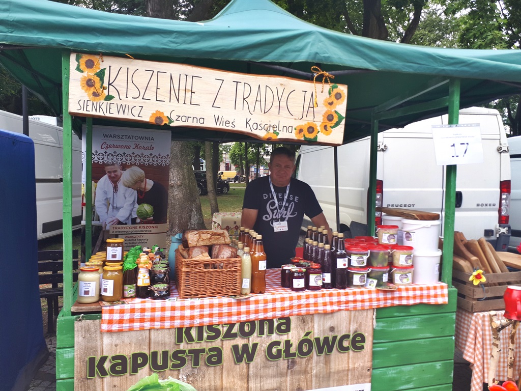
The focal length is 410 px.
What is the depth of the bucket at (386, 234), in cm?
239.0
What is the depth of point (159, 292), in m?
1.958
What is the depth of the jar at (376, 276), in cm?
228.3
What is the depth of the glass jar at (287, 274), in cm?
223.1
